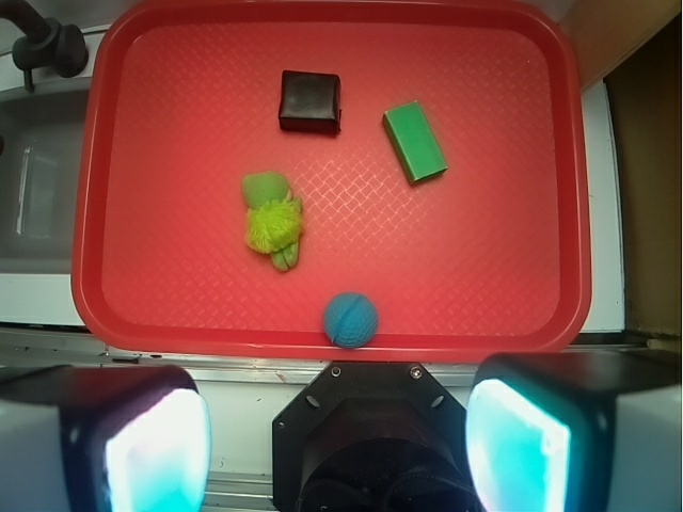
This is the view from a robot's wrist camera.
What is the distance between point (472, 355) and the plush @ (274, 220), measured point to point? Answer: The distance is about 17 centimeters.
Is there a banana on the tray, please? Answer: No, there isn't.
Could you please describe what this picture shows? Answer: A robot gripper is positioned over a red tray holding a few small objects, with part of a sink and a faucet visible at the left.
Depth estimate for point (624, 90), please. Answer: Approximately 27 centimeters.
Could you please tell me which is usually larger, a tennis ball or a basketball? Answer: A basketball.
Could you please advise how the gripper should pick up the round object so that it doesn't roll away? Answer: Center the fingers around it and close gently.
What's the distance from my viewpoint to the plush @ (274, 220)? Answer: Looks like 25 centimeters.
